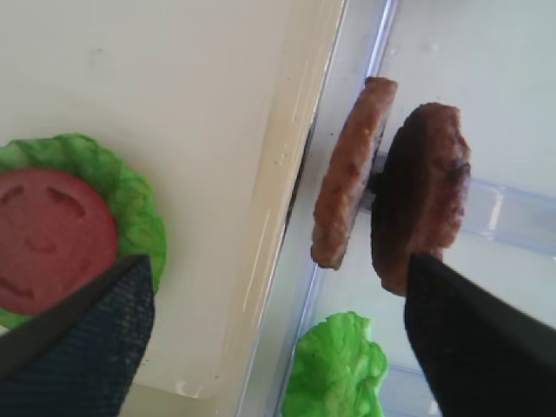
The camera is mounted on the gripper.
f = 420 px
Looking down from my wrist, is the lettuce at (74, 154) off to my left? True or false? true
By how much should the gripper move forward to bring its tips level with the lettuce at (74, 154)? I need it in inches. approx. 4.7 inches
